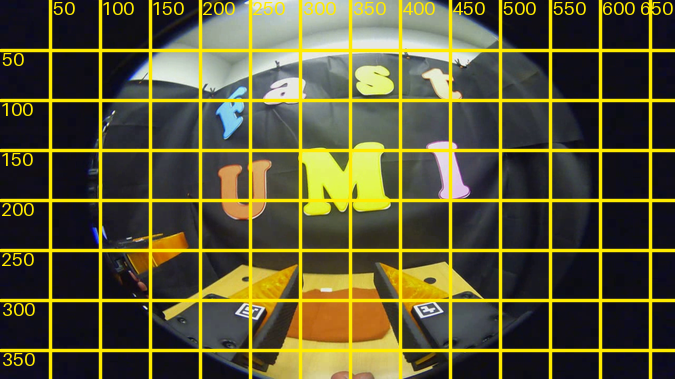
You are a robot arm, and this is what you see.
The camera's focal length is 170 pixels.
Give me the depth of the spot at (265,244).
0.593 m
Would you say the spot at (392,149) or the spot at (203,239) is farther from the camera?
The spot at (203,239)
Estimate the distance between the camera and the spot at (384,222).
0.556 m
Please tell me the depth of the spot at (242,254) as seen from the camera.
0.633 m
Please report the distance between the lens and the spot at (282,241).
0.589 m
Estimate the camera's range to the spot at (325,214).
0.569 m
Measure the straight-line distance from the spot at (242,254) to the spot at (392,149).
0.809 m
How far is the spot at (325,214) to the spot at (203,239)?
0.732 m
